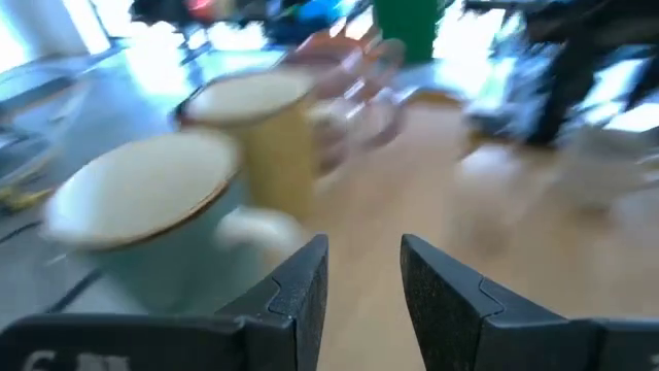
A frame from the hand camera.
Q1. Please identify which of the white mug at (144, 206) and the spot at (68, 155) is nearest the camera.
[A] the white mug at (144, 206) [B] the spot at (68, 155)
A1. [A]

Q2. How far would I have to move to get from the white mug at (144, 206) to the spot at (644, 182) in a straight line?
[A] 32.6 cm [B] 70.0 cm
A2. [B]

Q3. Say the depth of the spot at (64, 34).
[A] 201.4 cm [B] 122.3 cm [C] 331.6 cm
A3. [C]

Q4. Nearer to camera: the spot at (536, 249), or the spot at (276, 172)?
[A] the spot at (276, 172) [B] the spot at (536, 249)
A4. [A]

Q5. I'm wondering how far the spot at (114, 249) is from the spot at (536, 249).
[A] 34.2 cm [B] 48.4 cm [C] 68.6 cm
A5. [B]

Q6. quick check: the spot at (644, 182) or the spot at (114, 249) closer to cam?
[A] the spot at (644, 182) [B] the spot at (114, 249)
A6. [B]

